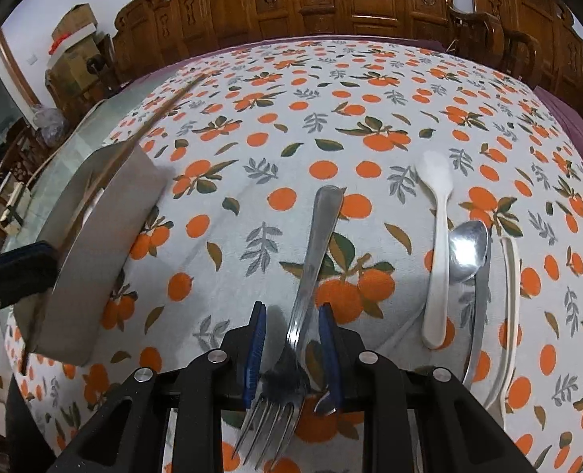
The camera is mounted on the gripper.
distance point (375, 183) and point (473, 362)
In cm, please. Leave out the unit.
13.6
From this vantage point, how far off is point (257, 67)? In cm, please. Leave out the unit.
35.0
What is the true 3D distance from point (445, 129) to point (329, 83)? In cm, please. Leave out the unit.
15.6
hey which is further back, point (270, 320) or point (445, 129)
point (445, 129)
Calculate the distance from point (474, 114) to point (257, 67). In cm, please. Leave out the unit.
34.3
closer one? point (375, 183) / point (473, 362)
point (473, 362)
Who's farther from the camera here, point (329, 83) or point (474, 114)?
point (329, 83)
